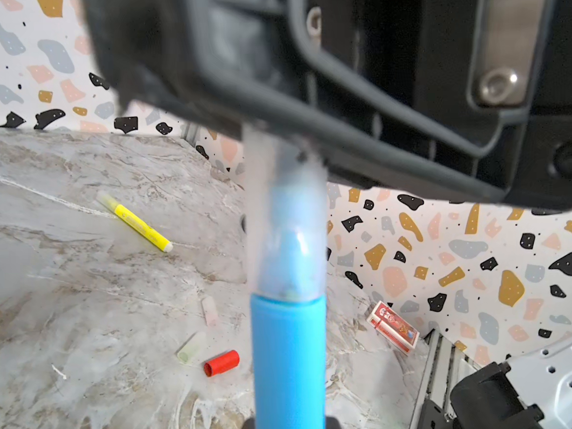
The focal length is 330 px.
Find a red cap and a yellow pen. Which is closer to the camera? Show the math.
Red cap: pixel (218, 365), depth ≈ 35.9 cm
Yellow pen: pixel (104, 197), depth ≈ 48.8 cm
Comparison: 35.9 < 48.8
Closer to the camera: red cap
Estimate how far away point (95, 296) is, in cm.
36.2
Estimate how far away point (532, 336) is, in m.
0.61
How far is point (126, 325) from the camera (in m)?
0.35
